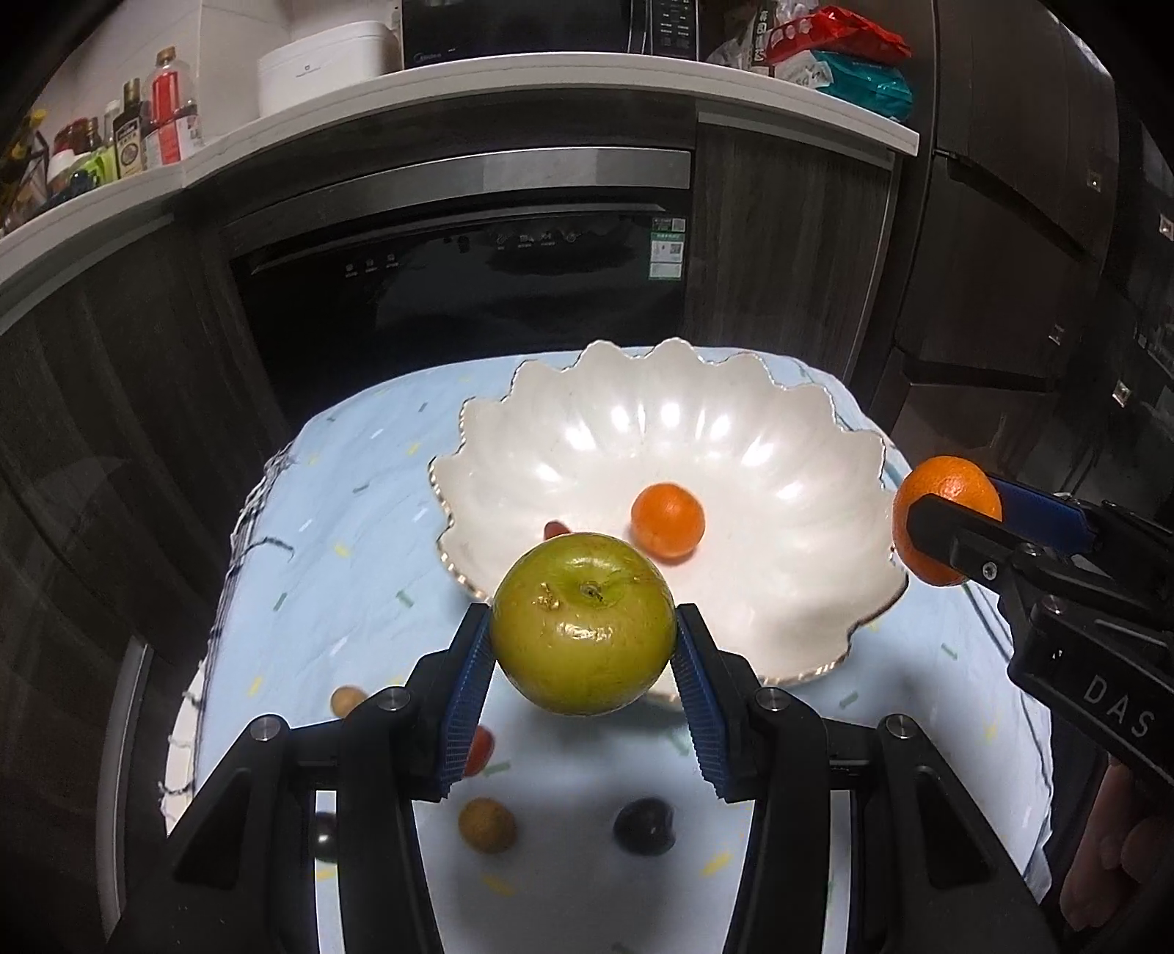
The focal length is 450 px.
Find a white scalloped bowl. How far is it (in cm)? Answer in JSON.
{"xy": [792, 564], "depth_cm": 26.0}
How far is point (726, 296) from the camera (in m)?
0.539
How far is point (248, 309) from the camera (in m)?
0.435
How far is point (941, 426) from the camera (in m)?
0.597
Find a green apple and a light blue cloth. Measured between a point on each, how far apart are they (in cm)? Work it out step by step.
Green apple: at (585, 617), depth ≈ 9.6 cm
Light blue cloth: at (344, 591), depth ≈ 25.9 cm
Difference across the image ≈ 15.6 cm
Depth difference = 25.9 - 9.6 = 16.3 cm
Total distance = √(difference across the image² + depth difference²) = √(15.6² + 16.3²) = 22.6 cm
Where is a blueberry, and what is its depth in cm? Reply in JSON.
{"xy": [642, 829], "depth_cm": 15.3}
